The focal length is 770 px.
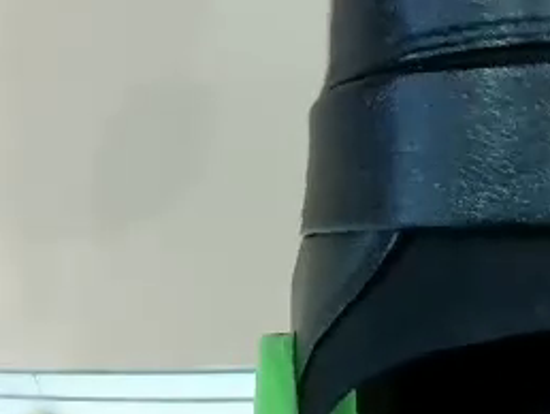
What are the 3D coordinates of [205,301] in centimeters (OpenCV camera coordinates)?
(-3.8, 5.2, 42.1)

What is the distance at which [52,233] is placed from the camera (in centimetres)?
42.5

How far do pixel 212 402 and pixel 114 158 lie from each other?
30.9 cm

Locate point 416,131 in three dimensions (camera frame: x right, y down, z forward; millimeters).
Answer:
(18, -9, 95)

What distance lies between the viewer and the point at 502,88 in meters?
0.09

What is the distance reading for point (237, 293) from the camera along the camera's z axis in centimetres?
41.4

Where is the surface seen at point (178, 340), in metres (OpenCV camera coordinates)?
(-0.055, 0.076, 0.438)

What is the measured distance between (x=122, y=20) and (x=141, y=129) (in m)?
0.06

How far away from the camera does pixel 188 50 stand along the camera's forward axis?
35.9 centimetres

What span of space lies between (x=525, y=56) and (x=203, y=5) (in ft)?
0.90

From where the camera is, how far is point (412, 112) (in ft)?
0.31

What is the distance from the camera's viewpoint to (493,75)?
9.0 cm

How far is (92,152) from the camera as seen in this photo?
15.55 inches

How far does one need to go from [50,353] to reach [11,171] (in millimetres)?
124

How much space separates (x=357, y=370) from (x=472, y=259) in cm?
2.5

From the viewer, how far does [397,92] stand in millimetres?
96

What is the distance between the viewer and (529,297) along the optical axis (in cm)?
9.4
